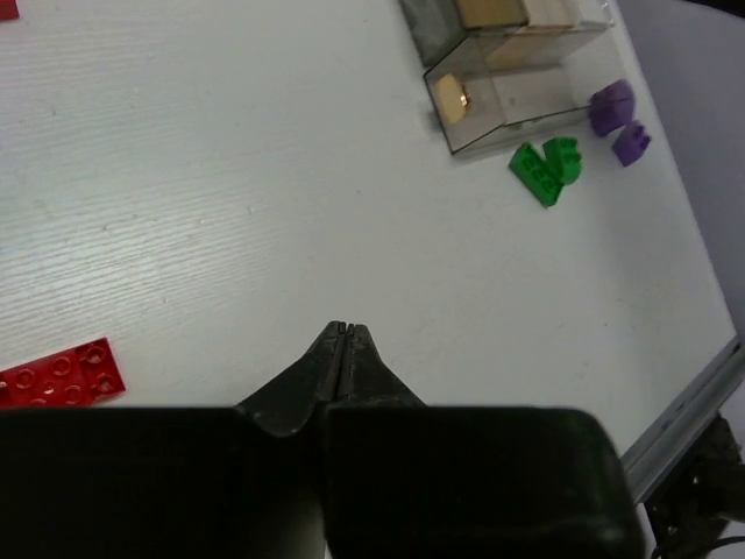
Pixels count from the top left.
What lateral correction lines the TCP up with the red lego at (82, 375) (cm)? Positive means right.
-14
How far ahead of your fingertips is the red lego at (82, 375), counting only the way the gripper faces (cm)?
3
